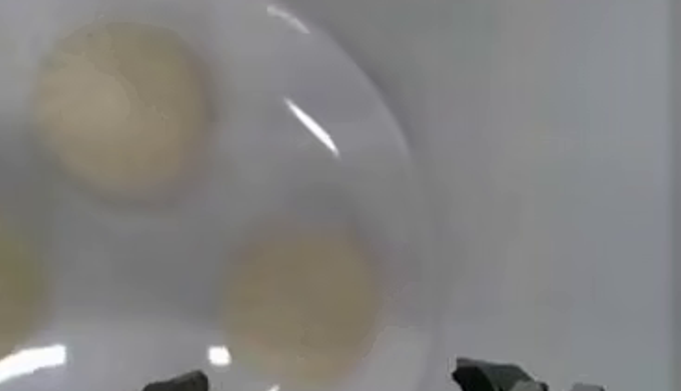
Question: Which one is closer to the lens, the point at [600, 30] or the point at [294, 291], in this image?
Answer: point at [294, 291]

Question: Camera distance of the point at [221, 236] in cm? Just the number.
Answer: 31.3

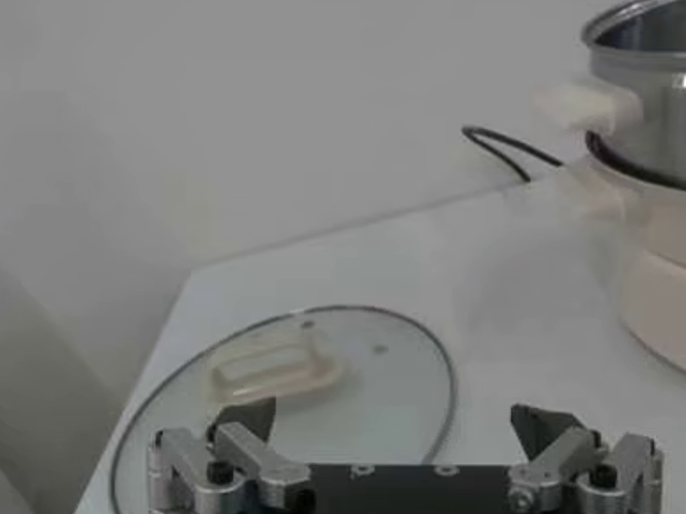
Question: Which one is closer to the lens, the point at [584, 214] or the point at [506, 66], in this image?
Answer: point at [584, 214]

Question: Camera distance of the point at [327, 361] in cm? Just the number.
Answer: 46.2

